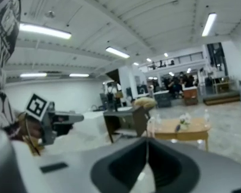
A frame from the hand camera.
[request] The spot at pixel <197, 100>: less than 7.1m from camera? Reply YES or NO.
[reply] YES
[request] From where this photo was taken, how far away is the table near <183, 131>, in metres? No need to be exact.
[reply] 0.9m
[request] Looking at this photo, what's the depth of the spot at pixel <191, 19>, in metres? No need to be exact.
[reply] 1.5m
